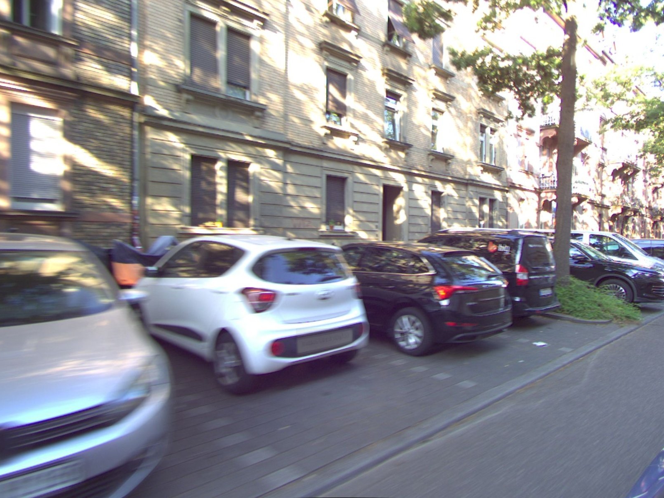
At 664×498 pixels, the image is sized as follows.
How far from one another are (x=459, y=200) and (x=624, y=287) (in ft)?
32.4

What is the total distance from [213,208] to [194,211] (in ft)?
1.76

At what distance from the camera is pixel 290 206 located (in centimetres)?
1269

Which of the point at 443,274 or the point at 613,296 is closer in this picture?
the point at 443,274

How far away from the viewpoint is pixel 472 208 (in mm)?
19278

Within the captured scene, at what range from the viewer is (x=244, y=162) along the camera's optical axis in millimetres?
11703

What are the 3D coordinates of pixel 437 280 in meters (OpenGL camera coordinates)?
(1.37, -0.40, -5.30)

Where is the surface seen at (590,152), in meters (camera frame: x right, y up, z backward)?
(19.27, 6.87, -29.98)

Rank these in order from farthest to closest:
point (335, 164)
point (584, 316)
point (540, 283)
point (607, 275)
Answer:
point (335, 164) → point (607, 275) → point (584, 316) → point (540, 283)

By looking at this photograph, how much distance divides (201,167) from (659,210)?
179 ft

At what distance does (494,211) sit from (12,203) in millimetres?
19578

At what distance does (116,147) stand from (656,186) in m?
54.3

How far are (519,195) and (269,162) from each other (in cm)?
1604

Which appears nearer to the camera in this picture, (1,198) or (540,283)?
(540,283)

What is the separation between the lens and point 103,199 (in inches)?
364

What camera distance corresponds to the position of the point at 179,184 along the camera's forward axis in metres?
10.3

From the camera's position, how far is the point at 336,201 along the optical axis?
14157 mm

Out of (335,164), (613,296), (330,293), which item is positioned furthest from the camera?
(335,164)

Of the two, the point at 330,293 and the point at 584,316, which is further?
the point at 584,316

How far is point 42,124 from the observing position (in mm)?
8660

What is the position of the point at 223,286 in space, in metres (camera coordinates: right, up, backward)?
(-1.09, -0.37, -4.21)

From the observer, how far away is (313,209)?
13268 mm

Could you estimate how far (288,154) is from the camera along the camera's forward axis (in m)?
12.6
